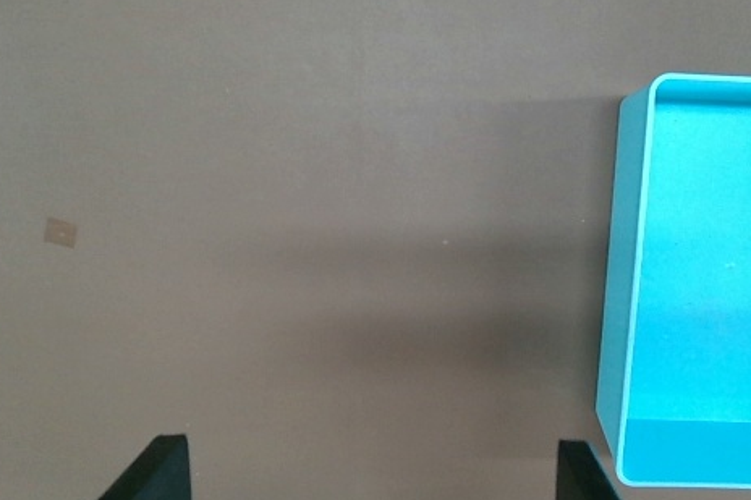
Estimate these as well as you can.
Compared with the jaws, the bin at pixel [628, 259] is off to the right.
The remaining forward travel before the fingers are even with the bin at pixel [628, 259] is 12.8 in.
